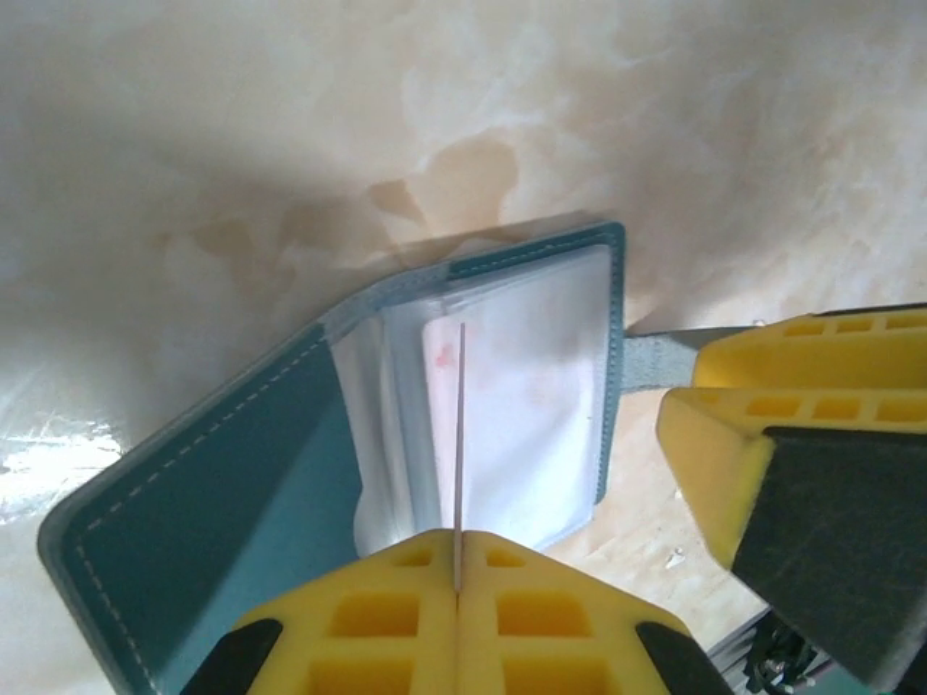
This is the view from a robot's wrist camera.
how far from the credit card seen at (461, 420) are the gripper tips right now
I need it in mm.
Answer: 52
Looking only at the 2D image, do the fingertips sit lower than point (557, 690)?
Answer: no
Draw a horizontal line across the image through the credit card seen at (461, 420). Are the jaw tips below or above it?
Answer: below
